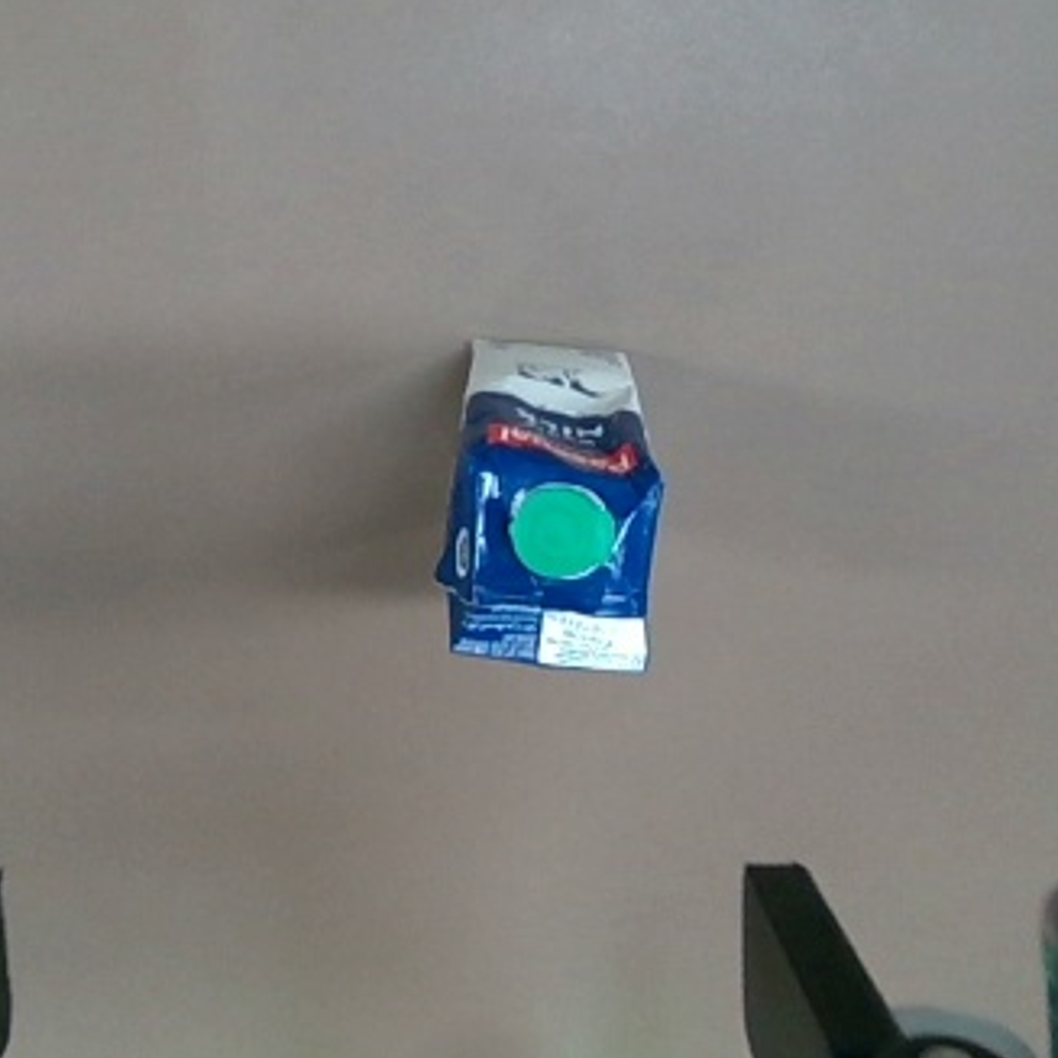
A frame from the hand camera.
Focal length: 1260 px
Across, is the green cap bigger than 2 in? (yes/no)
No
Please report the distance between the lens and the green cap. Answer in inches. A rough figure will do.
17 in
